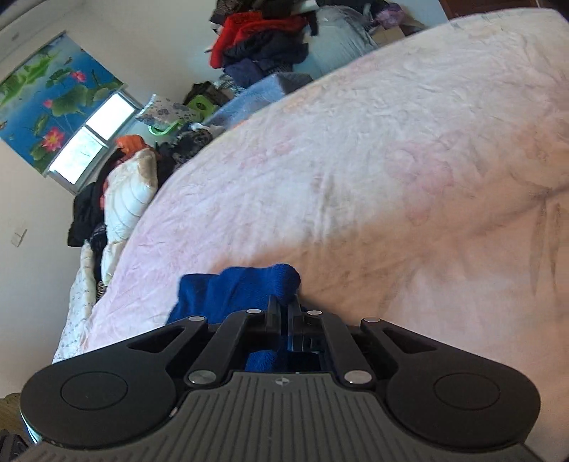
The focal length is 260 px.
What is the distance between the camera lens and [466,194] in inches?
6.90

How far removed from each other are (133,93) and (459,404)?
3126 millimetres

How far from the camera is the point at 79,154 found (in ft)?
6.015

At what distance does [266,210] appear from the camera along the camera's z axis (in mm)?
345

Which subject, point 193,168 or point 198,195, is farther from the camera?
point 193,168

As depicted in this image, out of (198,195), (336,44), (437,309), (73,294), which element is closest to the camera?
(437,309)

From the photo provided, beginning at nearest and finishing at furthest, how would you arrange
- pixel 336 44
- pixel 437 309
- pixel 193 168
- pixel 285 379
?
pixel 285 379 < pixel 437 309 < pixel 193 168 < pixel 336 44

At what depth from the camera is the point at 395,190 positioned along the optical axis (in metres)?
0.228

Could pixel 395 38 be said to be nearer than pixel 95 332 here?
No

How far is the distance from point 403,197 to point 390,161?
52 mm

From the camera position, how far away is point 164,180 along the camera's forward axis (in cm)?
86.5

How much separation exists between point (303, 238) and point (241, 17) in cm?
170.3

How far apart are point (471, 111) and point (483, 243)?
0.161m

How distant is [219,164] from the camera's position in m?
0.567

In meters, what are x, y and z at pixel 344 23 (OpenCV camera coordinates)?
(0.392, -1.370, 1.234)

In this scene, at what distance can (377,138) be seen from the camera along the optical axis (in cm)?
28.0

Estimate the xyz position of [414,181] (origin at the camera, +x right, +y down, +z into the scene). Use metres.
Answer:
(0.121, -0.053, 0.218)

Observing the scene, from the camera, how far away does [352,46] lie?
4.312ft

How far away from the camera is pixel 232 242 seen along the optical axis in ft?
1.173

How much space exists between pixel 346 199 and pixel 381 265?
0.292 feet

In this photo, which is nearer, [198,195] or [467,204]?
[467,204]

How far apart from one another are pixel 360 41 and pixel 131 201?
161.2 centimetres

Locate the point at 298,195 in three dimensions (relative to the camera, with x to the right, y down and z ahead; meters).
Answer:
(0.019, -0.053, 0.317)
